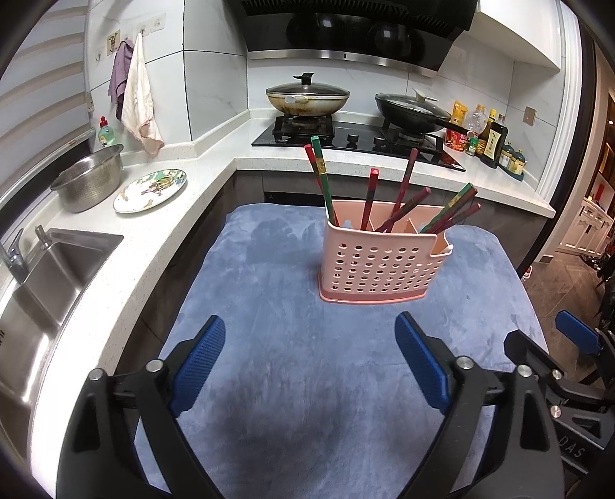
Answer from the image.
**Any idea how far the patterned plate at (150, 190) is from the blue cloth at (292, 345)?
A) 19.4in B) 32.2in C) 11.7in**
A

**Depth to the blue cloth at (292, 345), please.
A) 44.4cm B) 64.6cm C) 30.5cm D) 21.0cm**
C

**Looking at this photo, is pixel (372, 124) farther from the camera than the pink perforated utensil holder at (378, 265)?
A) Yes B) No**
A

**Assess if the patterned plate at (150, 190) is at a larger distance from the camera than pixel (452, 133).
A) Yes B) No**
B

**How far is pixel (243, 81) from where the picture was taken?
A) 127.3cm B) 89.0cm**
B

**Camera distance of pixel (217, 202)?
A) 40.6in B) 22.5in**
B

